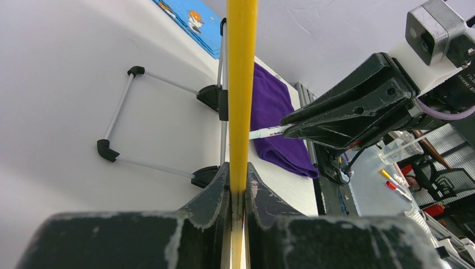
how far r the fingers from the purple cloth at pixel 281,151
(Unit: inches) Distance is 11.0 inches.
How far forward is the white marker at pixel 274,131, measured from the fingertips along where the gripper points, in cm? 9.3 centimetres in the pointing direction.
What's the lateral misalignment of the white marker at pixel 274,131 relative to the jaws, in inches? 1.6 inches right, more or less.
